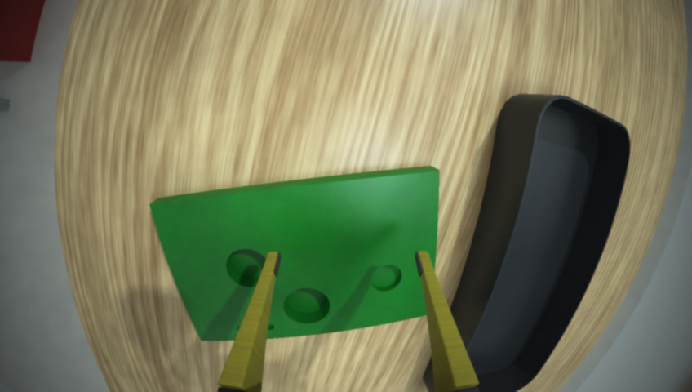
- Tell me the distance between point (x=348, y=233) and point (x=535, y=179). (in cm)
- Roughly 16 centimeters.
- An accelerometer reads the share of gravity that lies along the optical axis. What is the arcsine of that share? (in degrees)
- Roughly 71°.
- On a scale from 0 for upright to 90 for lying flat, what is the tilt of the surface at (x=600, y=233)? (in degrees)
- Roughly 0°.
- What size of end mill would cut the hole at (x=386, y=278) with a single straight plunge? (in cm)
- Roughly 2 centimeters.
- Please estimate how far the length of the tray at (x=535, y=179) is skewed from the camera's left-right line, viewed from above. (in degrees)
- Roughly 84°.
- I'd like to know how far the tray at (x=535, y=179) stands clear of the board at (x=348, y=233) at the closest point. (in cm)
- Roughly 3 centimeters.
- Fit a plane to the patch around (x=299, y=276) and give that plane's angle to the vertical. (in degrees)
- Roughly 90°.
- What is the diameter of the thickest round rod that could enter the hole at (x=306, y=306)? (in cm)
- Roughly 3 centimeters.
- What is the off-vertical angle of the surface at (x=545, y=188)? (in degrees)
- Roughly 90°.
